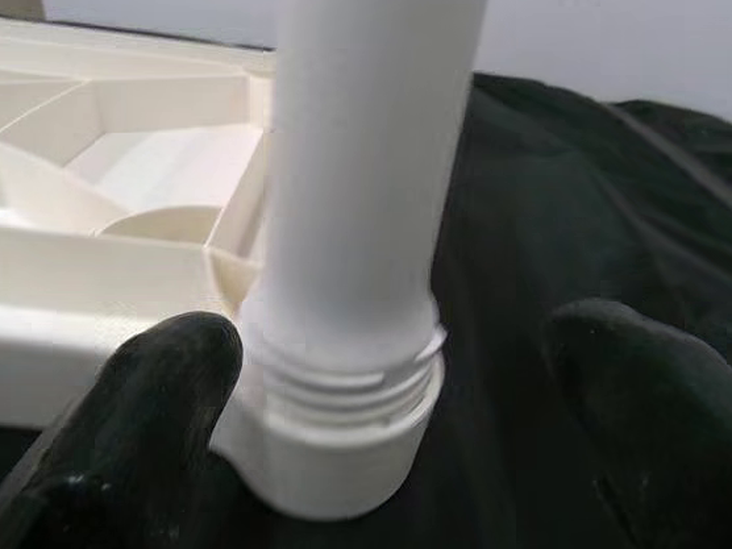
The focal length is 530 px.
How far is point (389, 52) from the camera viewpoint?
84 mm

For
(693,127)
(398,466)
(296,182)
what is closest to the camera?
(296,182)

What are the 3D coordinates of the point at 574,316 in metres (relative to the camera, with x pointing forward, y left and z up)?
(0.095, -0.037, -0.007)

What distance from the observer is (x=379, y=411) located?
0.390 ft

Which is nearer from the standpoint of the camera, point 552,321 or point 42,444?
point 42,444

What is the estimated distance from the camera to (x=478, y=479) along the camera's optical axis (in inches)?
6.16

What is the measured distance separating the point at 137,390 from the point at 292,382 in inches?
1.98

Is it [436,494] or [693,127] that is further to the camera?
[693,127]

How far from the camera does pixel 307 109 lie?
90 mm

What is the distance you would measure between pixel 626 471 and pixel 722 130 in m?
0.578

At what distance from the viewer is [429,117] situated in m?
0.092

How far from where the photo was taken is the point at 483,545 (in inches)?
5.52

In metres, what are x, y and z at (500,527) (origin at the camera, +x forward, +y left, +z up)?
(0.145, -0.036, -0.069)

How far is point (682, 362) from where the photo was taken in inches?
2.84

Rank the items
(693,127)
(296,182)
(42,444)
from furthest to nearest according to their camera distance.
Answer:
(693,127), (296,182), (42,444)

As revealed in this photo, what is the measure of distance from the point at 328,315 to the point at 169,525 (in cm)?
5.4

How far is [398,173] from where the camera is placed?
0.311 ft

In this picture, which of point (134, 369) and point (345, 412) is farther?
point (345, 412)

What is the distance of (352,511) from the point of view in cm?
13.8

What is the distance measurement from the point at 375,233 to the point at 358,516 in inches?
3.29

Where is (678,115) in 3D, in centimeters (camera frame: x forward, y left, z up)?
(54.8, -31.7, 16.2)
